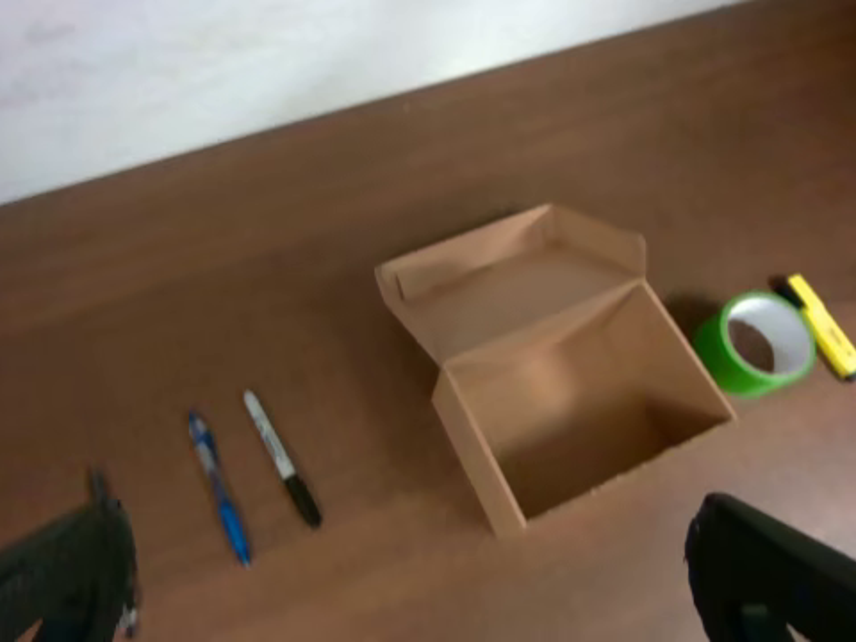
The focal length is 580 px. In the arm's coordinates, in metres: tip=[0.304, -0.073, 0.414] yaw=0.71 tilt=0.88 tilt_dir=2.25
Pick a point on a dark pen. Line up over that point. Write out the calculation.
Dark pen: pixel (304, 502)
Spot straight below the gripper: (392, 572)
Gap right in the image ≈ -0.077 m
Gap up in the image ≈ 0.055 m
Image right, in the arm's axes = (cos(yaw), sin(yaw)) = (cos(0.71), sin(0.71)) = (0.758, 0.652)
Image up, in the arm's axes = (-sin(yaw), cos(yaw)) = (-0.652, 0.758)
Move = gap right × image right + gap up × image up = -0.077 × (0.758, 0.652) + 0.055 × (-0.652, 0.758) = (-0.094, -0.009) m
New position = tip + move = (0.304, -0.073) + (-0.094, -0.009) = (0.210, -0.082) m
Length of the move = √((-0.094)² + (-0.009)²) = 0.094 m
Already lined up (within 0.02 m)? 0.094 ≥ 0.02, so no
